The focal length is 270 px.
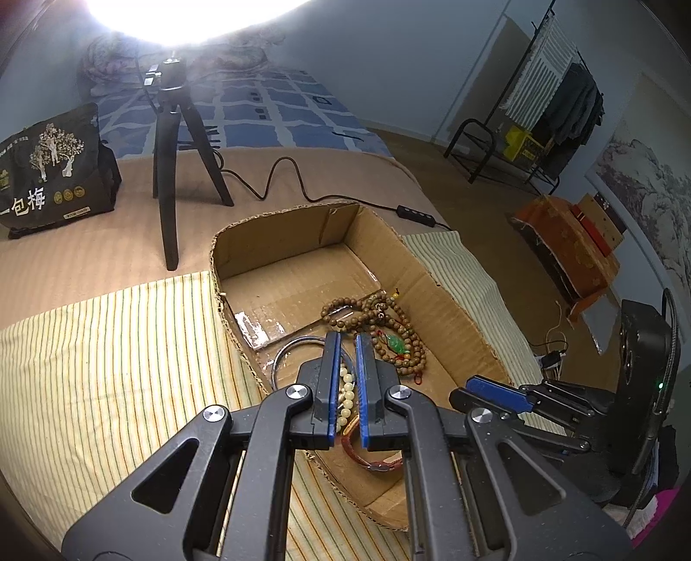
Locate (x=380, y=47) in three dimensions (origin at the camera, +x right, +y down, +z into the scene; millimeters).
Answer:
(200, -1327, 1142)

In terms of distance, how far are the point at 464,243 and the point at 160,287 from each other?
1127 millimetres

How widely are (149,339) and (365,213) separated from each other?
9.68 inches

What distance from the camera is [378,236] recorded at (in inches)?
10.87

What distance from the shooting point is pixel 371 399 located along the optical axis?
0.080 metres

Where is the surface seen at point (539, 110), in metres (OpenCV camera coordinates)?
(1.425, -1.196, 1.293)

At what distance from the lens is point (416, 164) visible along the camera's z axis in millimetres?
1443

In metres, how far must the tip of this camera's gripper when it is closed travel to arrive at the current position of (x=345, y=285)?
0.147

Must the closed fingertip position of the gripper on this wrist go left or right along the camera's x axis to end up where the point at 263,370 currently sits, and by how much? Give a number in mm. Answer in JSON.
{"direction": "left", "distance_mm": 66}

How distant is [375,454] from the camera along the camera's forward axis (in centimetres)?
17.7

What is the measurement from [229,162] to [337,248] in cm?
23.0

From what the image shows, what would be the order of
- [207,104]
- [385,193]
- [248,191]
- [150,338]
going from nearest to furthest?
[150,338]
[248,191]
[385,193]
[207,104]

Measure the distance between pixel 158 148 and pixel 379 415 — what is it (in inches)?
10.05

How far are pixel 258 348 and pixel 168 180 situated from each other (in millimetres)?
173

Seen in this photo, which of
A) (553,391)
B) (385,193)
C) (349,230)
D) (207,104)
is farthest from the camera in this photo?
(207,104)

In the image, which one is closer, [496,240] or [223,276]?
[223,276]

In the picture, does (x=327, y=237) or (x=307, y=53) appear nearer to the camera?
(x=327, y=237)

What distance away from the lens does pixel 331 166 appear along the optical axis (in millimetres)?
436

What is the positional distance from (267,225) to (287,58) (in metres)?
1.395

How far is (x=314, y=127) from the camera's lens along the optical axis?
1.848 feet

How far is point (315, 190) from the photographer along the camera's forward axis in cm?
37.6

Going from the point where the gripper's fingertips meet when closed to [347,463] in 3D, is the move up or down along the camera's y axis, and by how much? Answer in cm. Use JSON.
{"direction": "down", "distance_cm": 11.2}

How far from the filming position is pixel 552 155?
1644 mm

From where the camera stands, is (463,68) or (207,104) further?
(463,68)

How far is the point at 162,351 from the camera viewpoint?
177mm

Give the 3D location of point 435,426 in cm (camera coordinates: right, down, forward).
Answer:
(2.5, 4.3, 6.3)

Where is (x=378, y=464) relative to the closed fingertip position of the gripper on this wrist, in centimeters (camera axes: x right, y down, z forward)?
(2.4, 10.6, 2.7)
